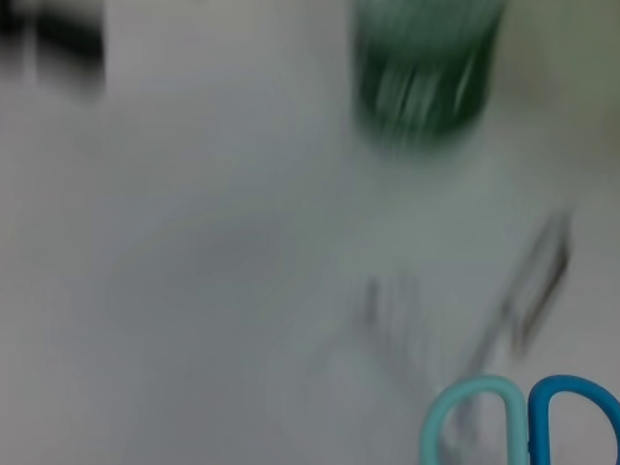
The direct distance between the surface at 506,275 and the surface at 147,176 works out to 19.7 centimeters.
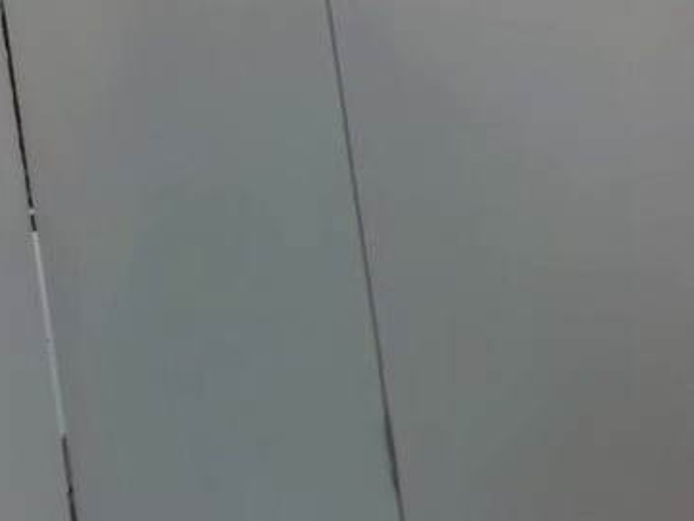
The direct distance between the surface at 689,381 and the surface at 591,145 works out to 13.4 centimeters.
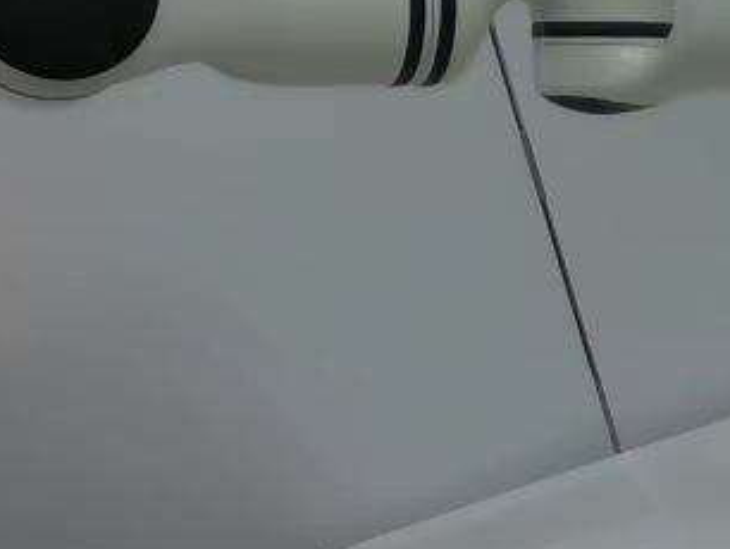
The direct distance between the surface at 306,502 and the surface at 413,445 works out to 7.5 centimeters.
